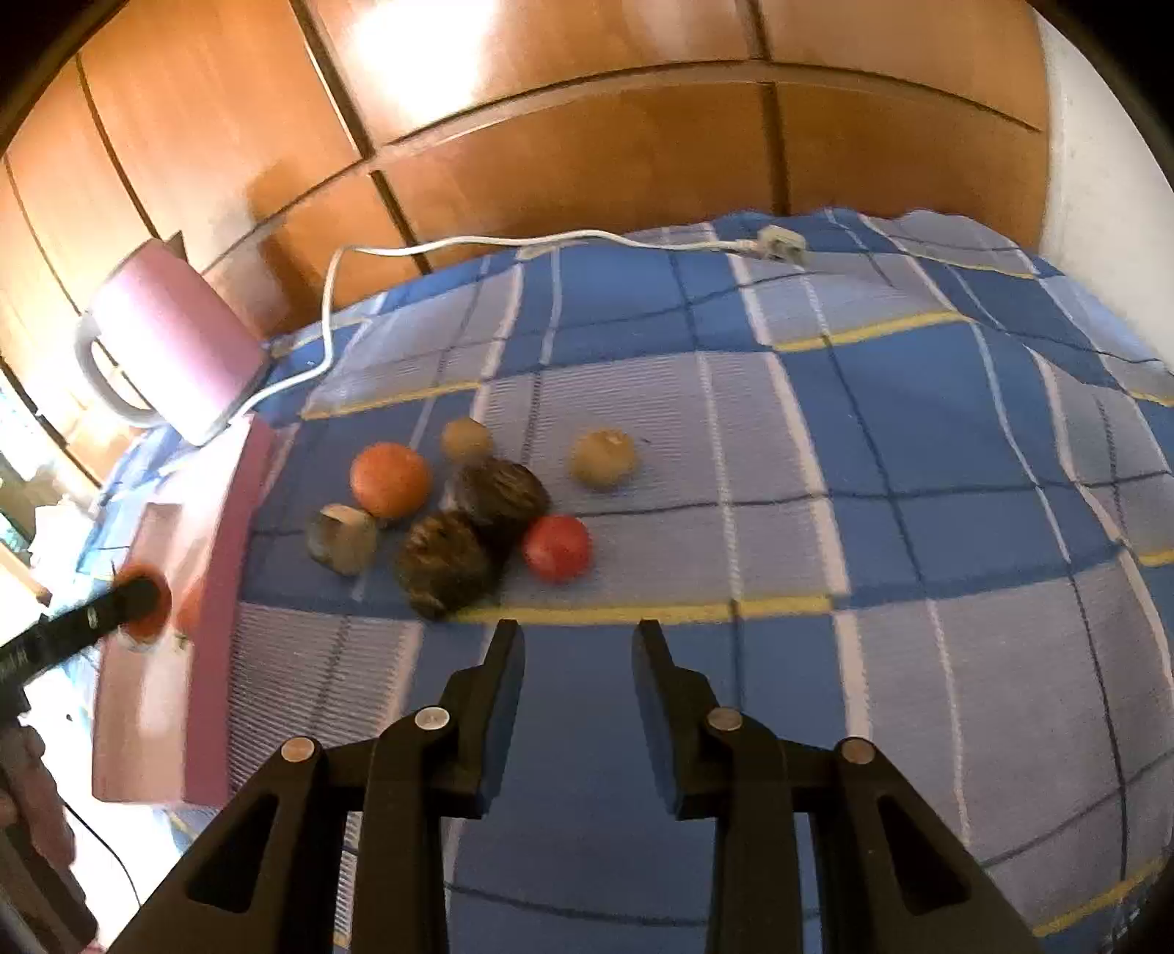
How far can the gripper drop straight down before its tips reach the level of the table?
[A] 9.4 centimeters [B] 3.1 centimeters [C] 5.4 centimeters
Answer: [B]
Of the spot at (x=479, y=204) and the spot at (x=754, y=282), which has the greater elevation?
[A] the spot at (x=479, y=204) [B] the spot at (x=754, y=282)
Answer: [A]
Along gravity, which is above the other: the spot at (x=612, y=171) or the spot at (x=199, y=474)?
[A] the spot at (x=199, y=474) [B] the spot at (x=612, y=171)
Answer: [B]
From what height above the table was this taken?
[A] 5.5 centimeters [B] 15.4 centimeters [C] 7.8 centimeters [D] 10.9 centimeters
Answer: [B]
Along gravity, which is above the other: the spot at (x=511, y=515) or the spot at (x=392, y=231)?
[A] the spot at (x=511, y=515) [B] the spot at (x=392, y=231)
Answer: [B]
